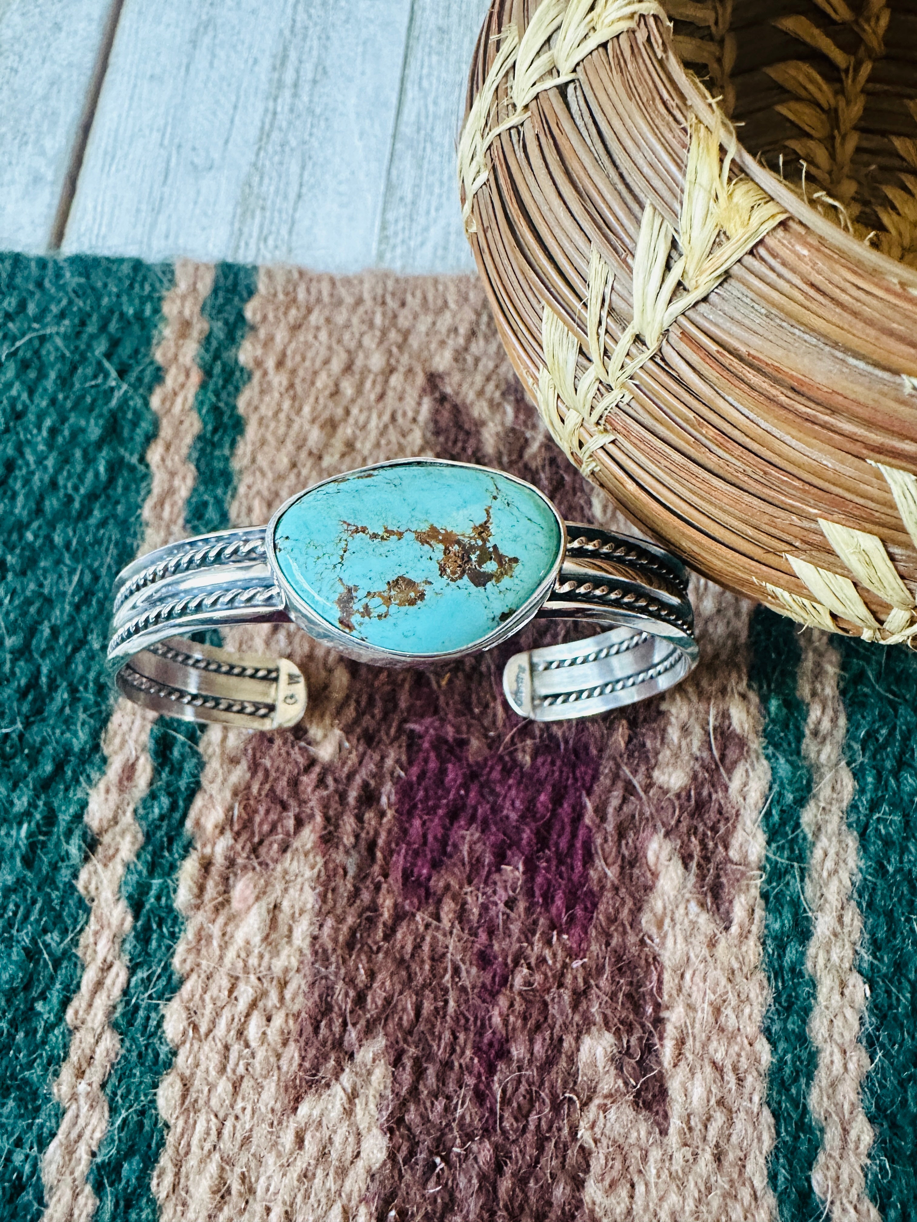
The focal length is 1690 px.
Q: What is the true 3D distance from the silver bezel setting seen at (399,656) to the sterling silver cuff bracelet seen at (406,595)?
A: 0.8 cm
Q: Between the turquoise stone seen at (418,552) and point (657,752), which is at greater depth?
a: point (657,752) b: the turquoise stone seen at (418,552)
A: a
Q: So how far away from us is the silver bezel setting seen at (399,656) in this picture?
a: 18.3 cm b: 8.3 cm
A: a
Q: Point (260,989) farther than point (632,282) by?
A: 3.3 cm
